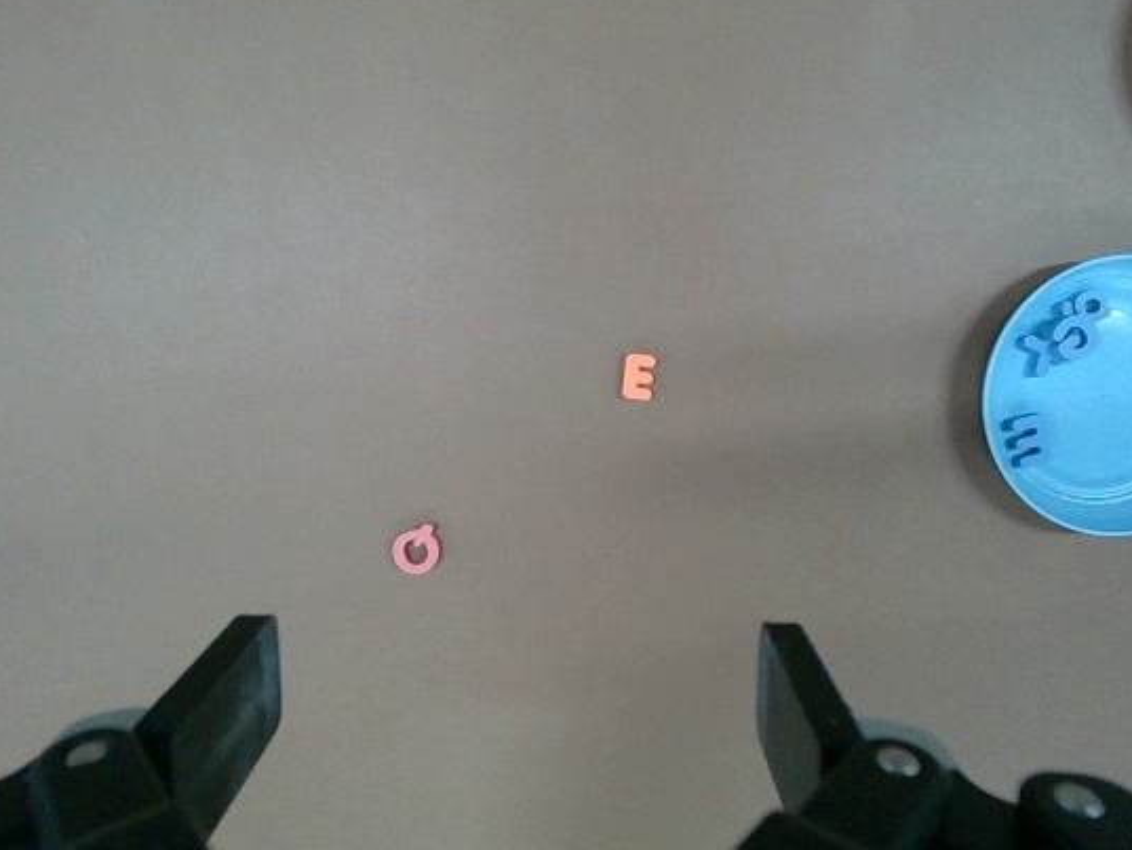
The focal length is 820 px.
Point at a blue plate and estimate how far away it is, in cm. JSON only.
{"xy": [1109, 391], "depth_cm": 58.3}
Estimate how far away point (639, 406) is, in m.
0.584
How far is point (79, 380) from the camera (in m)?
0.575
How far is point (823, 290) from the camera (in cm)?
57.9
